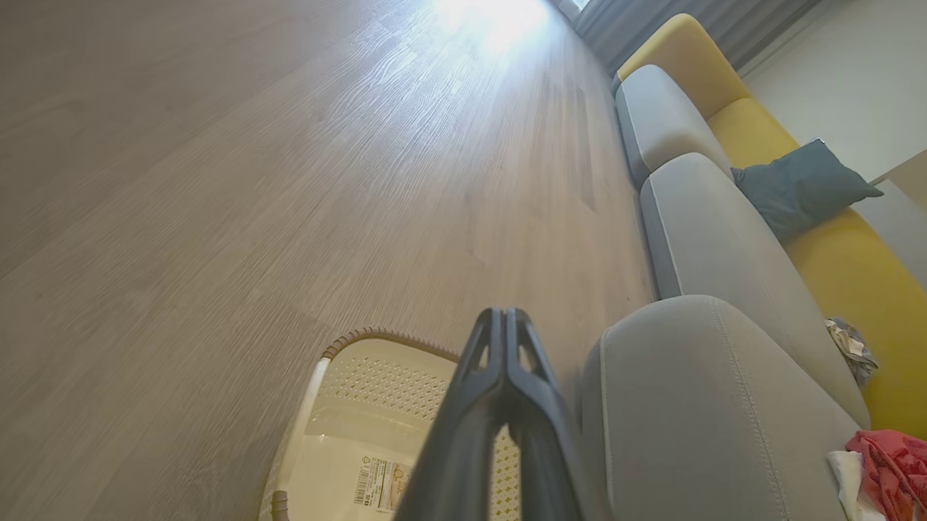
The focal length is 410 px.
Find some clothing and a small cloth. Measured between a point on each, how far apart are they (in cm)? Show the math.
Clothing: pixel (923, 504), depth ≈ 45.9 cm
Small cloth: pixel (845, 335), depth ≈ 117.2 cm
Difference across the image ≈ 49.4 cm
Depth difference = 117.2 - 45.9 = 71.3 cm
Total distance = √(difference across the image² + depth difference²) = √(49.4² + 71.3²) = 86.7 cm
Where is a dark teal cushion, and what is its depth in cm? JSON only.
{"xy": [798, 189], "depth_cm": 166.2}
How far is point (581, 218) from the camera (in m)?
1.313
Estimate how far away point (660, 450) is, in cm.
56.4
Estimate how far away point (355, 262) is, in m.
0.636
